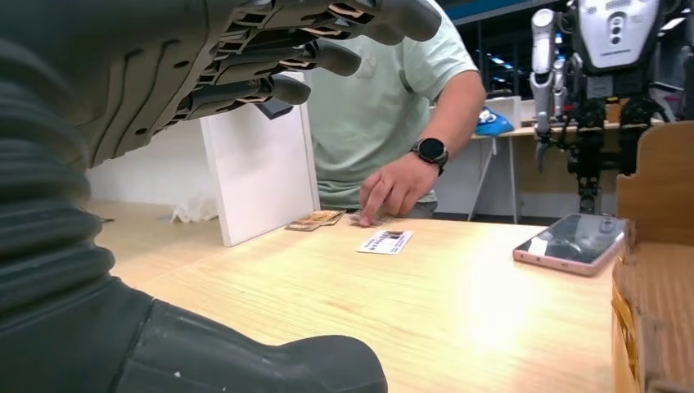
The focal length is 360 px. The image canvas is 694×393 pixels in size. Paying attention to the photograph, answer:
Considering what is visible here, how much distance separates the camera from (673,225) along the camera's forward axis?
172 mm

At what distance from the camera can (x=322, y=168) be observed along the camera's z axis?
37.55 inches

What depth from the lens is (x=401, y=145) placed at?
92.0cm

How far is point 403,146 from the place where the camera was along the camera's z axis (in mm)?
925

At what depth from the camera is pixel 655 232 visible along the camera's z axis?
0.178 meters

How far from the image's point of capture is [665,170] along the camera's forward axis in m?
0.170

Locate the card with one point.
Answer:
(385,241)

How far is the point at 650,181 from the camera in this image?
0.574 feet
